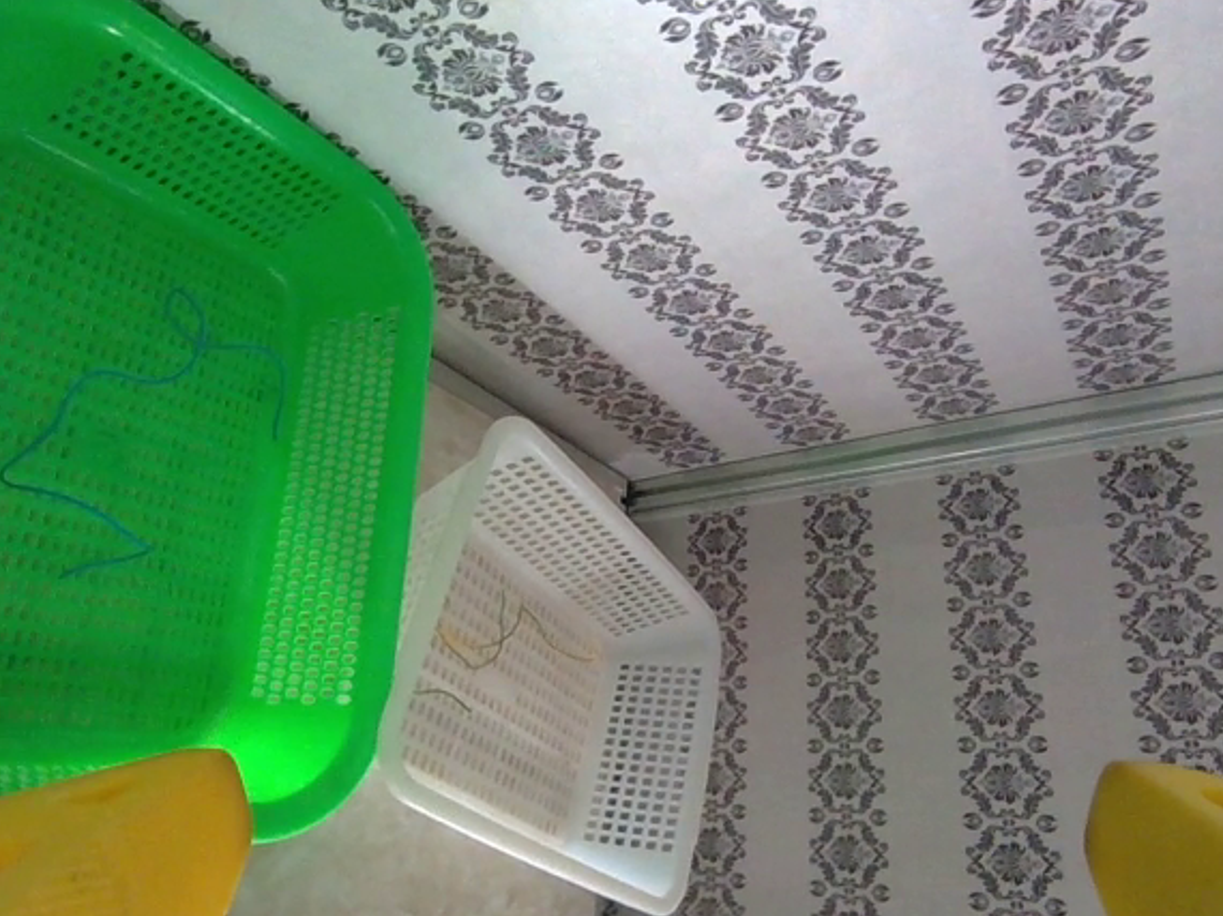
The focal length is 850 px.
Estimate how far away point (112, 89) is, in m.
0.419
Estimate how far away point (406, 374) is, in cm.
51.3
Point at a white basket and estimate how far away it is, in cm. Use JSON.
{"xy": [548, 730], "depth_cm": 70.9}
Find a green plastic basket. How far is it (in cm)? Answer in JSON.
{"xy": [194, 541], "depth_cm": 47.4}
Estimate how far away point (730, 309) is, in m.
0.631
